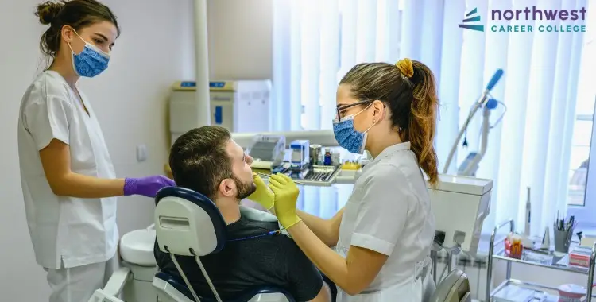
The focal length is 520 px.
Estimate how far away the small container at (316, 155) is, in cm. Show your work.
Edge pixels: (315, 144), (315, 164)
True span ≈ 9.1 cm
Span in pixels = 164 − 144 = 20 px
Distance from the camera = focal length × true span ÷ span in pixels = 520 × 9.1 ÷ 20 = 236.6 cm
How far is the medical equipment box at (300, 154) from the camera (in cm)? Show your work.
Edge pixels: (299, 139), (299, 169)
True span ≈ 12.6 cm
Span in pixels = 169 − 139 = 30 px
Distance from the camera = focal length × true span ÷ span in pixels = 520 × 12.6 ÷ 30 = 218.4 cm
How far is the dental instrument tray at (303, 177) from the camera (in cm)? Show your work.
Edge pixels: (255, 172), (339, 172)
True span ≈ 34.7 cm
Span in pixels = 339 − 255 = 84 px
Distance from the camera = focal length × true span ÷ span in pixels = 520 × 34.7 ÷ 84 = 214.8 cm
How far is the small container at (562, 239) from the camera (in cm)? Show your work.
Edge pixels: (563, 230), (563, 253)
True span ≈ 10.2 cm
Span in pixels = 253 − 230 = 23 px
Distance from the camera = focal length × true span ÷ span in pixels = 520 × 10.2 ÷ 23 = 230.6 cm
